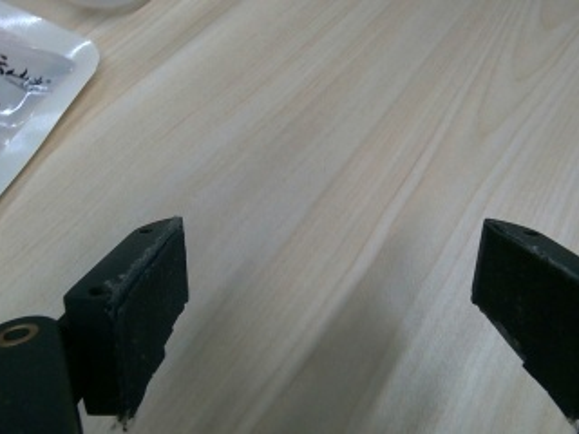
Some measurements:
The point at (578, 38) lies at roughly 18.9 centimetres from the camera.
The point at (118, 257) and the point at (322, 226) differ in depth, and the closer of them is the point at (118, 257).
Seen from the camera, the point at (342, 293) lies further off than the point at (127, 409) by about 6.3 centimetres.
